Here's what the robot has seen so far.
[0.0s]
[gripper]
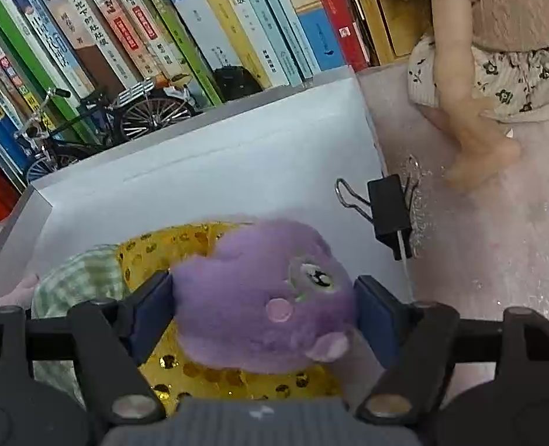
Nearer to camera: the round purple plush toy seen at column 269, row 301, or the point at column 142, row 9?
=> The round purple plush toy seen at column 269, row 301.
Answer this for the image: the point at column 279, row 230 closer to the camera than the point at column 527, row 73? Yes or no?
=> Yes.
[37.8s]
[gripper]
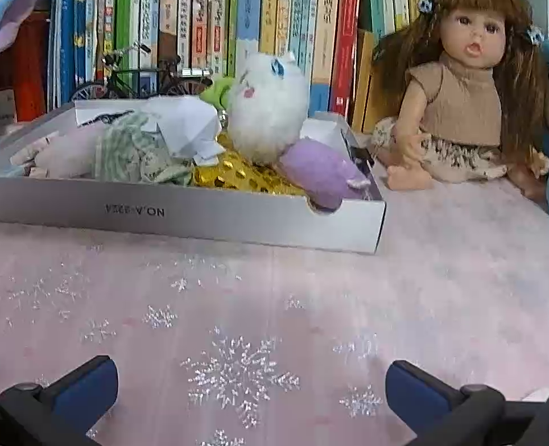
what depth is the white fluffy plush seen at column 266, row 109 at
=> 24.7 cm.
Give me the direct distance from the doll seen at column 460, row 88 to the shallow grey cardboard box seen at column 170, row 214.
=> 30.9 cm.
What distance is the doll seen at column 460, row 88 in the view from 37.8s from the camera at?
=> 37.9 cm.
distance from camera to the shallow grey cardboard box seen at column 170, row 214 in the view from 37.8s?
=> 24.3 cm.
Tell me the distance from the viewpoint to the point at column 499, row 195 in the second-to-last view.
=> 19.9 cm.
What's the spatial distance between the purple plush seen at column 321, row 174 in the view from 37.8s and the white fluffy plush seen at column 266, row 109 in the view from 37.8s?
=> 5.3 cm.
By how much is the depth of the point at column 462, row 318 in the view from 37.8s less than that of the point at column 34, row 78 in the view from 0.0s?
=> 12.0 cm.
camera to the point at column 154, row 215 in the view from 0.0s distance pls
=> 29.5 cm.
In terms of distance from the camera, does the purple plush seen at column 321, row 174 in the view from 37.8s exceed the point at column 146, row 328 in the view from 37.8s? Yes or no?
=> Yes.
